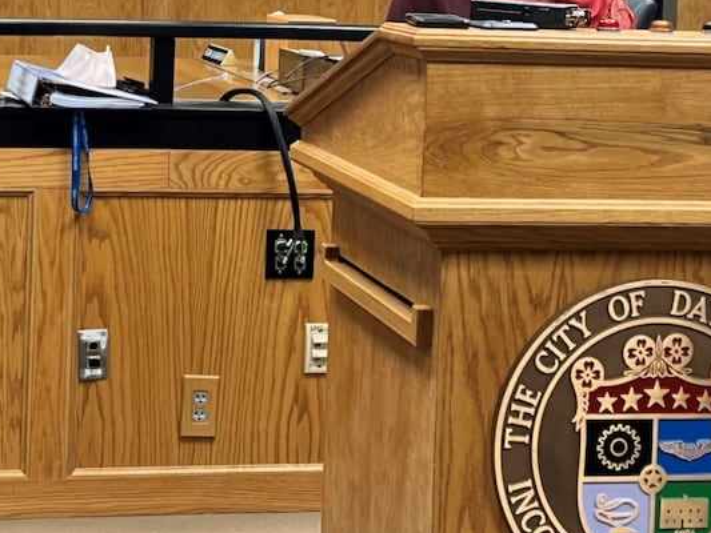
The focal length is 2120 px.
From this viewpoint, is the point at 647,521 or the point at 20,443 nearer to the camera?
the point at 647,521

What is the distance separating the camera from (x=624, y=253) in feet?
7.05

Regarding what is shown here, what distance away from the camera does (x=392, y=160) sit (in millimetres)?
2189

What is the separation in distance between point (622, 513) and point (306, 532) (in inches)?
66.1

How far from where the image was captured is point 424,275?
7.20ft

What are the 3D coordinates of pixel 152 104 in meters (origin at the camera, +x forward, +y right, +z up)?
(3.77, -0.36, 0.29)

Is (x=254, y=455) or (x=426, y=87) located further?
(x=254, y=455)

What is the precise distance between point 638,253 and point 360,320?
1.40 ft

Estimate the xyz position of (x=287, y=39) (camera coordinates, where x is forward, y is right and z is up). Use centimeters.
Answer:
(407, -13, 44)

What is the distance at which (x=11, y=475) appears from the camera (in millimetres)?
3773

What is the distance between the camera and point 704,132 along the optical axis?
2148 mm

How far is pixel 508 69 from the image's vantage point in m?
2.08

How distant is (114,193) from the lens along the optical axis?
3752mm

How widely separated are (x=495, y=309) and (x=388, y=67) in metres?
0.28

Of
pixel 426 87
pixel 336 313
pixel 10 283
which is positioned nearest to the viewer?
pixel 426 87

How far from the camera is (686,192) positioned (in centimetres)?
215

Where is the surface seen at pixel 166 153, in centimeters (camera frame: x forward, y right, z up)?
(377, -34, 20)

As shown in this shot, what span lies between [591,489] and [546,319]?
0.18 meters

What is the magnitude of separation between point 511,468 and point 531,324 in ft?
0.48

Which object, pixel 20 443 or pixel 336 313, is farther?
pixel 20 443

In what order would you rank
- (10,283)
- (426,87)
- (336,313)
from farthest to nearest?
1. (10,283)
2. (336,313)
3. (426,87)

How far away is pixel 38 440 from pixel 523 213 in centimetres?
188

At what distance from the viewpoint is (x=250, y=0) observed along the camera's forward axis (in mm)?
7878
